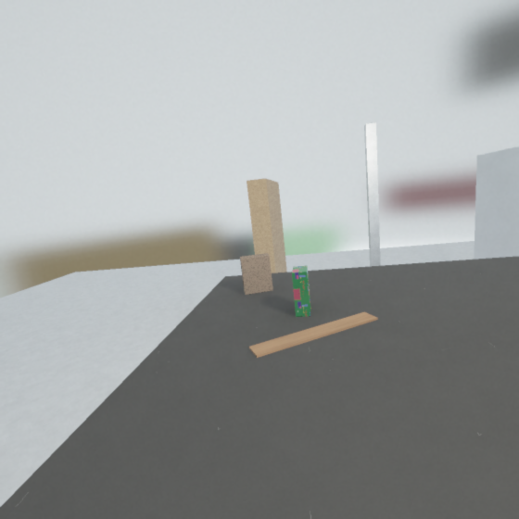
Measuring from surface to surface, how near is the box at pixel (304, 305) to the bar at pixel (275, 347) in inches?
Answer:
1.9
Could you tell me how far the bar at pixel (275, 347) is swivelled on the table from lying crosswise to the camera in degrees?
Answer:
22
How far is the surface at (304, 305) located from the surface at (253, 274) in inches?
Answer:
7.7
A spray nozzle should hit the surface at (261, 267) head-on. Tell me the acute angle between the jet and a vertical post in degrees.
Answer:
90
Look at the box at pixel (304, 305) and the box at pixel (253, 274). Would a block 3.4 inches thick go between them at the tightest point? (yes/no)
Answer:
yes
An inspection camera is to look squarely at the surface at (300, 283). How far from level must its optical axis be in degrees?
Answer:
0
